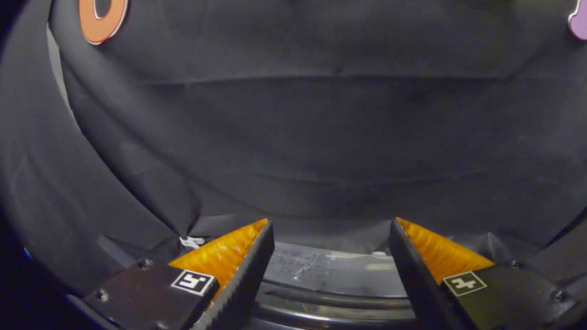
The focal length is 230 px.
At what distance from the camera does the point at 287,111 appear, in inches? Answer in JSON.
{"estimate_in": 13.7}
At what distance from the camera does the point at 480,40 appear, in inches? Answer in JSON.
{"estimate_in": 6.7}
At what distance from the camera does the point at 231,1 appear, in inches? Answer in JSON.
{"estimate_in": 8.6}
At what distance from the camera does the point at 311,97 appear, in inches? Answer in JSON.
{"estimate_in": 12.4}
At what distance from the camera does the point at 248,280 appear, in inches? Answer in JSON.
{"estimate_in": 4.0}
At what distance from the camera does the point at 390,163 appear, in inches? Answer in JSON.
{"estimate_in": 15.0}
